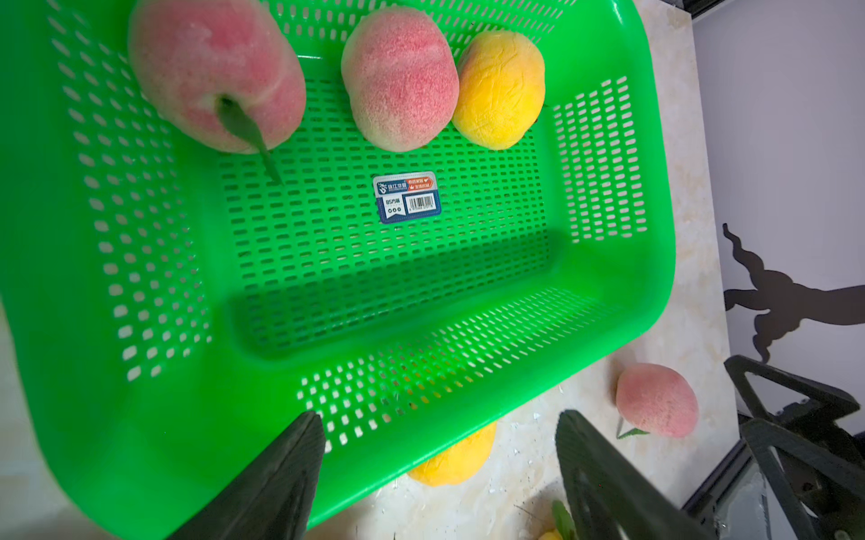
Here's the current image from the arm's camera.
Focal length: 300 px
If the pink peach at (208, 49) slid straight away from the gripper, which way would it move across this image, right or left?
left
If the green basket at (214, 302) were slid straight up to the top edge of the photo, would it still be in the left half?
yes
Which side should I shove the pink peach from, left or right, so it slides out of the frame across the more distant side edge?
left
